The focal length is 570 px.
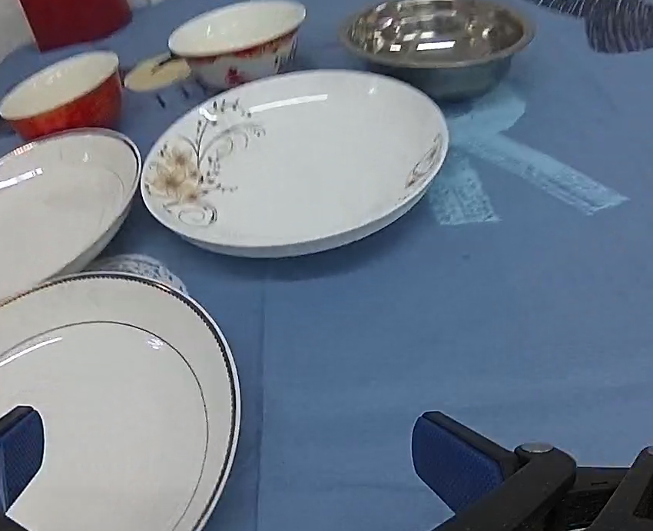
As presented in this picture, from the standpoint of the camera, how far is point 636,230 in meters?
0.285

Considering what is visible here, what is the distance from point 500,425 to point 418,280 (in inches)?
3.48

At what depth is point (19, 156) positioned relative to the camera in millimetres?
377

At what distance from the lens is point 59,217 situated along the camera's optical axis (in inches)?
13.89

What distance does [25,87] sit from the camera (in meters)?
0.430

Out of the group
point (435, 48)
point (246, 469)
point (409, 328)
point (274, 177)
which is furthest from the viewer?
point (435, 48)

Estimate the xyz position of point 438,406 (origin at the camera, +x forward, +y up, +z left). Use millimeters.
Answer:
(232, -58, -48)

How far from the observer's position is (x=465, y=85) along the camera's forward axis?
1.217ft

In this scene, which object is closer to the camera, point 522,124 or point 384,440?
point 384,440

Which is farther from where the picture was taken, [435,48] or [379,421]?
[435,48]

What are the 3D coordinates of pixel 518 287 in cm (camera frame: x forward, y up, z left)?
(27.1, -1.1, -9.5)

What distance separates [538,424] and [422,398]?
0.167 feet

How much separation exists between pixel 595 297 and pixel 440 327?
0.081 meters

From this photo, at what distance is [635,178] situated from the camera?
316mm

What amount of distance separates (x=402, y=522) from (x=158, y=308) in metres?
0.150

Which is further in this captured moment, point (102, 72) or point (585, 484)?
point (102, 72)

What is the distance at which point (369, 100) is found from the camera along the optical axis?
0.367 m

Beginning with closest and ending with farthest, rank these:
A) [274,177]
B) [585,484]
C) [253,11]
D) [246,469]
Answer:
[585,484], [246,469], [274,177], [253,11]

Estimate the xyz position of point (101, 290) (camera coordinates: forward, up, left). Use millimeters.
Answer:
(276, -13, 114)

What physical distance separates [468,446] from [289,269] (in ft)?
0.657

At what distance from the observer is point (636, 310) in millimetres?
249

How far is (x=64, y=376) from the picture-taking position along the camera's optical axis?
253 millimetres

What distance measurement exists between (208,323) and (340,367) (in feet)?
0.204
